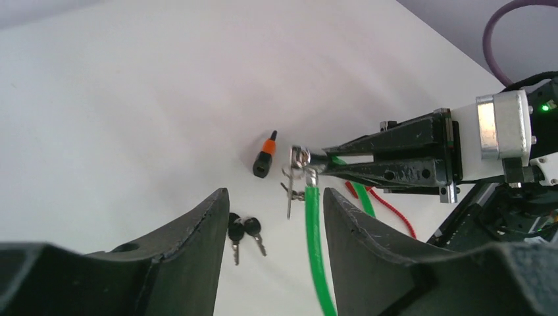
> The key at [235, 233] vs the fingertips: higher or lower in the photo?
lower
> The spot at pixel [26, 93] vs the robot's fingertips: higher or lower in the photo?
higher
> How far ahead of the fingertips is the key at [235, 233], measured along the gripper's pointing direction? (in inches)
3 inches
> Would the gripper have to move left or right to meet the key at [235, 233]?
left
